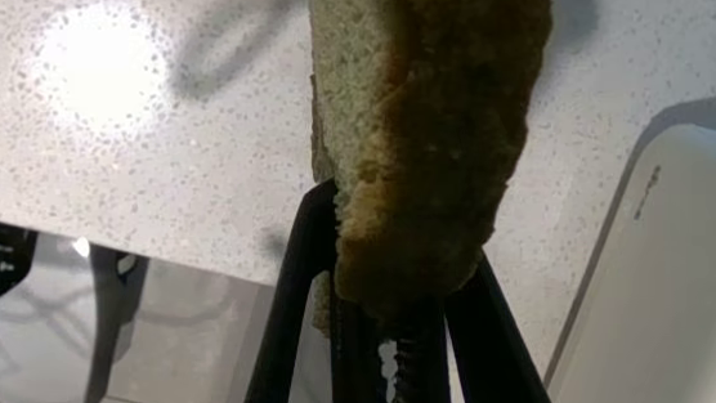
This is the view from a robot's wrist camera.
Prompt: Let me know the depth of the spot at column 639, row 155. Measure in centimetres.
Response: 50 cm

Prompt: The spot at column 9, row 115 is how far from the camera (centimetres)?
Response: 46 cm

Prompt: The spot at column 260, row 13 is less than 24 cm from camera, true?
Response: No

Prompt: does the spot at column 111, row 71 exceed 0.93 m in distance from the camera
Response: No

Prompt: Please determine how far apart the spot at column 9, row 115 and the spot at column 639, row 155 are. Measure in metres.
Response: 0.36 m

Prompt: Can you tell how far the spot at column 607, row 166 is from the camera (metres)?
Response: 0.52 m

